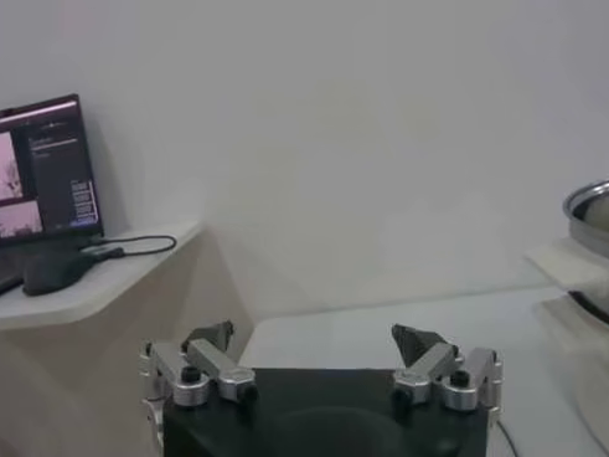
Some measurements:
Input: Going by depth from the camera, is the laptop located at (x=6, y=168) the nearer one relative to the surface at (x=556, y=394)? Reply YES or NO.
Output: NO
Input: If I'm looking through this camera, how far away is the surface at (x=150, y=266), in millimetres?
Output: Roughly 535 millimetres
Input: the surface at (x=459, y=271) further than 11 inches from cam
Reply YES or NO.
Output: YES
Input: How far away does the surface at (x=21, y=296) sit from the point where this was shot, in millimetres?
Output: Roughly 479 millimetres
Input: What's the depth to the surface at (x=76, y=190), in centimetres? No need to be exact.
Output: Roughly 70 centimetres
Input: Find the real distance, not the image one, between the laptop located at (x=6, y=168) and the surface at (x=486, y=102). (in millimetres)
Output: Roughly 819 millimetres
